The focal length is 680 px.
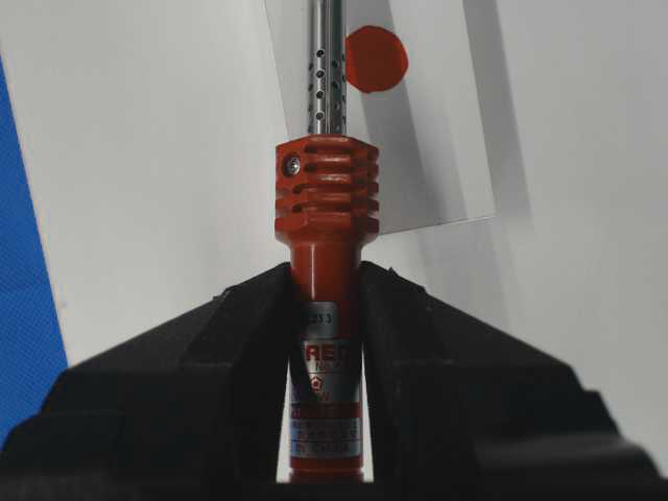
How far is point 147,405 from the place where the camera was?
0.253 feet

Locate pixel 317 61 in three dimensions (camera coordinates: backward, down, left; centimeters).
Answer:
(-15.8, -4.6, 0.3)

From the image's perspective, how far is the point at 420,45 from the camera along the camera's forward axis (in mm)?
186

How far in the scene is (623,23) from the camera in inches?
7.96

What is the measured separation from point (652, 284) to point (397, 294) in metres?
0.119

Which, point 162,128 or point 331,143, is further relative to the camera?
point 162,128

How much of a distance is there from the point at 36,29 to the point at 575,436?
0.205m

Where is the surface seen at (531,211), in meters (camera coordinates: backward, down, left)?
(-0.206, -0.015, -0.061)

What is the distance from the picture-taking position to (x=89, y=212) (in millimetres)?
214

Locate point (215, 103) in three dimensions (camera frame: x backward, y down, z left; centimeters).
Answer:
(-21.0, -4.8, 3.5)

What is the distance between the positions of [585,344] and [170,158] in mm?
140

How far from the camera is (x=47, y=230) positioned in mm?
215

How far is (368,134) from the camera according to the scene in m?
0.189

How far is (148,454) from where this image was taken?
70 millimetres

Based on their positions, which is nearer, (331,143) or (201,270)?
(331,143)

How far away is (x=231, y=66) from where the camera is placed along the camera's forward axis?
0.209 metres

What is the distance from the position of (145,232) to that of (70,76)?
0.177ft

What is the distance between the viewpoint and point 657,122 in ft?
0.666

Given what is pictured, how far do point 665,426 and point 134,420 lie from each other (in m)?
0.185

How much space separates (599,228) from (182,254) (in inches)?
5.05

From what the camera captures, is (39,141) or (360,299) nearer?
(360,299)

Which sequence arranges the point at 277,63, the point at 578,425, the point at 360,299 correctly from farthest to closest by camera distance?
1. the point at 277,63
2. the point at 360,299
3. the point at 578,425

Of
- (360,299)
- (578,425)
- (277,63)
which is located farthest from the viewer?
(277,63)
